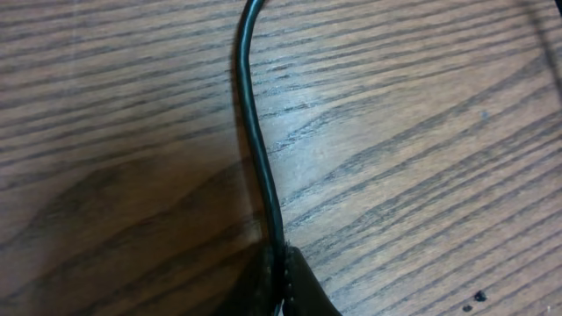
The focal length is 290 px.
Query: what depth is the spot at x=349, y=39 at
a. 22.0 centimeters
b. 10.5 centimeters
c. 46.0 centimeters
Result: b
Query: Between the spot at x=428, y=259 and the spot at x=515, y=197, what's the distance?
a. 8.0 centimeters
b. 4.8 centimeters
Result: b
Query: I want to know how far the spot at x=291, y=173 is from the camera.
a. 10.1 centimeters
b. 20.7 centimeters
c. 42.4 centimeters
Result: a
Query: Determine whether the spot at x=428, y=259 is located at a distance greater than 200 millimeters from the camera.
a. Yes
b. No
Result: b
